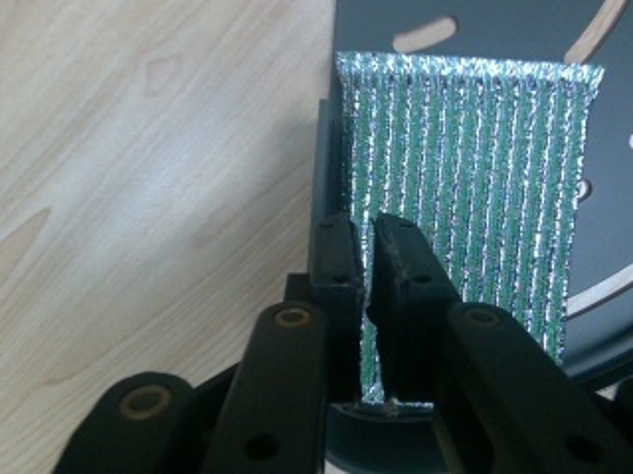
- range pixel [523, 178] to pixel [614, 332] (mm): 89
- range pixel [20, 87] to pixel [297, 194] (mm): 121
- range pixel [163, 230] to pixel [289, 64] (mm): 84
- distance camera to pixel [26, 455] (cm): 19.1
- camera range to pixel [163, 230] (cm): 17.7
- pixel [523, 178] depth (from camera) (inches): 5.0
